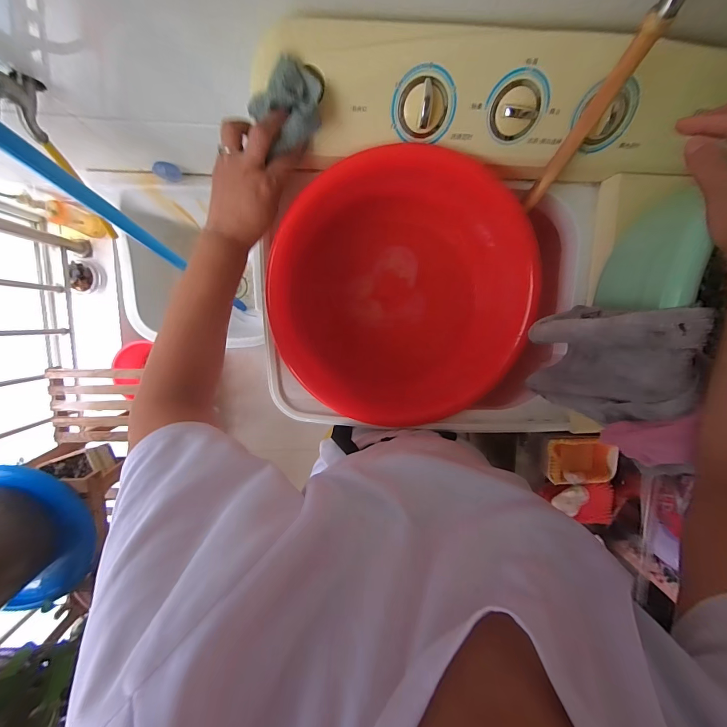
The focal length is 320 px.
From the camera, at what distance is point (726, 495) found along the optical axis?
0.865ft

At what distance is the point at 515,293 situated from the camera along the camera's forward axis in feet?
1.556

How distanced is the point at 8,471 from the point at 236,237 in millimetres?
712

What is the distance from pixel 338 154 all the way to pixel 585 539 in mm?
477

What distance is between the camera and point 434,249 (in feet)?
1.710

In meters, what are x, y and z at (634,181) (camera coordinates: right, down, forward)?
(0.366, -0.246, 0.432)

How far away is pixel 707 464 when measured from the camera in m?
0.279

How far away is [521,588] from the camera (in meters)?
0.219

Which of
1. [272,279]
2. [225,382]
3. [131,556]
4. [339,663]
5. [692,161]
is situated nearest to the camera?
[339,663]

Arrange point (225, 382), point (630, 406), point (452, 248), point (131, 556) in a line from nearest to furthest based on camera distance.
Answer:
point (131, 556) → point (630, 406) → point (452, 248) → point (225, 382)

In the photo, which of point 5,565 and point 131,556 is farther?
point 5,565

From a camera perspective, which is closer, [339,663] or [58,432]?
[339,663]

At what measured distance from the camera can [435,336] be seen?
0.542m

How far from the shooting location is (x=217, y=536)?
0.625 feet

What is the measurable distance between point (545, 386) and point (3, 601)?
3.058 ft

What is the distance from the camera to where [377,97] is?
0.363 m

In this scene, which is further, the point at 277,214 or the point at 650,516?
the point at 650,516

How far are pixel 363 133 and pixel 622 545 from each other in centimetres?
83.0

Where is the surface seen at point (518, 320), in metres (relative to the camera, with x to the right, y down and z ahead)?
(0.231, -0.064, 0.476)

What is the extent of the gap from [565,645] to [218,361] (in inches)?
14.92

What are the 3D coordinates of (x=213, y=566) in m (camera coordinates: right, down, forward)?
(-0.079, 0.107, 0.168)

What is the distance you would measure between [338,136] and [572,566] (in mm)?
489

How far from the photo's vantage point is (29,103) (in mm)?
447
